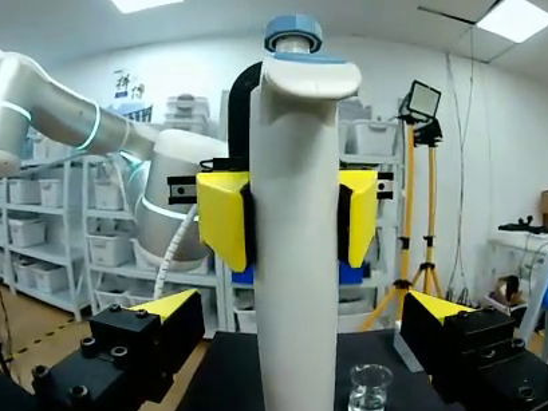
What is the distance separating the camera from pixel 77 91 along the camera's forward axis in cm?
240.5

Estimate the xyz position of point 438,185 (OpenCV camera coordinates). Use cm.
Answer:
(146.6, -17.3, 221.9)

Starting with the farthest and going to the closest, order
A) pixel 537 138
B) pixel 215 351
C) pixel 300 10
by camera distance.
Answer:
1. pixel 537 138
2. pixel 300 10
3. pixel 215 351

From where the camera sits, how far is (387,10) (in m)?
1.76

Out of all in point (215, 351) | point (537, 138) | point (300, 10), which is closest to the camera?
point (215, 351)

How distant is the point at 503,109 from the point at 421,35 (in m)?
1.24

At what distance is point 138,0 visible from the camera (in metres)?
1.60

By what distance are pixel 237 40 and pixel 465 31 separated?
84.23 inches

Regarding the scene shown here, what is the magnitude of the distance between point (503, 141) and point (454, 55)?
104.6 cm

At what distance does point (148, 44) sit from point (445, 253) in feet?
11.70

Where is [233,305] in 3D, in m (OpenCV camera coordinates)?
(-0.287, 0.690, 1.854)

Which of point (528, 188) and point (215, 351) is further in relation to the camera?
point (528, 188)

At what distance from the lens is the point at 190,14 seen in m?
1.97

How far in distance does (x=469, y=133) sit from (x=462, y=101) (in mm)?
333

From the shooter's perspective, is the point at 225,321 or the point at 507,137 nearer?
the point at 225,321

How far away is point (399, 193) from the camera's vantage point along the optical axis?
1.71 m

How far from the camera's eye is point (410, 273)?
2.23 m

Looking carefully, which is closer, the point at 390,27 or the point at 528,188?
the point at 390,27

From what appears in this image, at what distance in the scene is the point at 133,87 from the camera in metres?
2.37

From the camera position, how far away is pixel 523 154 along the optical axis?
85.07 inches

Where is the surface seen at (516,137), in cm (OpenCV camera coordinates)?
(260.9, -73.0, 216.3)

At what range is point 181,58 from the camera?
7.696 ft

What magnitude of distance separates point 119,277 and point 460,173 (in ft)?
10.46
